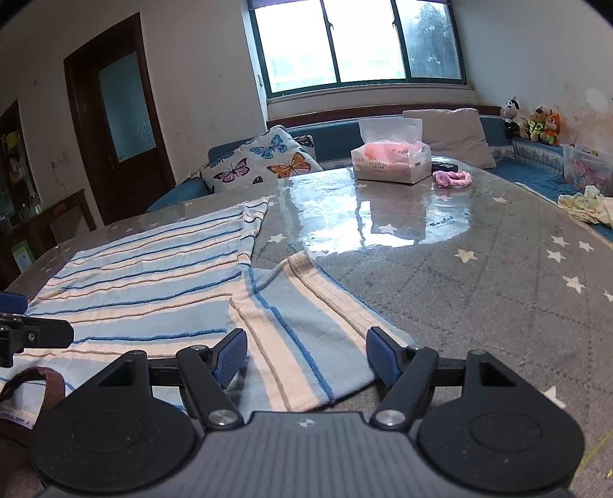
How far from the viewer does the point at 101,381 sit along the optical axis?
6.3cm

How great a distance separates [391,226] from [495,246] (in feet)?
0.39

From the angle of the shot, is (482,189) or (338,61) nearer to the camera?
(482,189)

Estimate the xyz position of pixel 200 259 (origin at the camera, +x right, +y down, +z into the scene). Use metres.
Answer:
(-0.123, -0.008, 0.318)

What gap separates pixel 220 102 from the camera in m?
1.72

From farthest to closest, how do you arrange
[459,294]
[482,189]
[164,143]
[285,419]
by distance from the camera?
1. [164,143]
2. [482,189]
3. [459,294]
4. [285,419]

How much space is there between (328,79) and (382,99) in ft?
1.76

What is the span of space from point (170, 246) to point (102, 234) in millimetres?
361

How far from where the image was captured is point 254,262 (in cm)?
28.9

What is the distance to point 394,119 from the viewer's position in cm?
43.2

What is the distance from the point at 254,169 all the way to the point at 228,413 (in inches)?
62.19

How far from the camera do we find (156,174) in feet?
6.75

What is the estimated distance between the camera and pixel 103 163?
1957 mm

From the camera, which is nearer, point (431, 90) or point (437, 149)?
point (437, 149)

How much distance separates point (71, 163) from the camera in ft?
5.80

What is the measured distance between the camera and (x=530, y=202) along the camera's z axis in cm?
30.6

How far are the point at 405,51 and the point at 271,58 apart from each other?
128.0 centimetres

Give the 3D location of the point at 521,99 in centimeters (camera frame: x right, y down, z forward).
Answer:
(169.2, -131.4, 146.5)

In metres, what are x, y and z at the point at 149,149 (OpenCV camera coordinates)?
(-1.329, -0.989, 2.016)

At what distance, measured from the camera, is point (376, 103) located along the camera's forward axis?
7.096ft

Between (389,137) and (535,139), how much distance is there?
189.4cm

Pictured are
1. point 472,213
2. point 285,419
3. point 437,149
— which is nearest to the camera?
point 285,419

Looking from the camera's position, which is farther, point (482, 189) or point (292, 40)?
point (292, 40)
